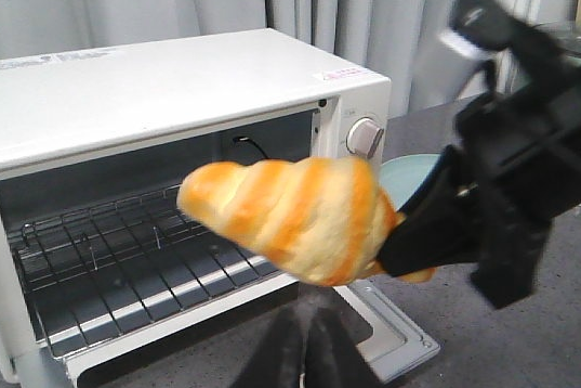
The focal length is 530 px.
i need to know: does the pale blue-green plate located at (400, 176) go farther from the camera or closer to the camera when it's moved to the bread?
closer
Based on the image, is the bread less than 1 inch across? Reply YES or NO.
NO
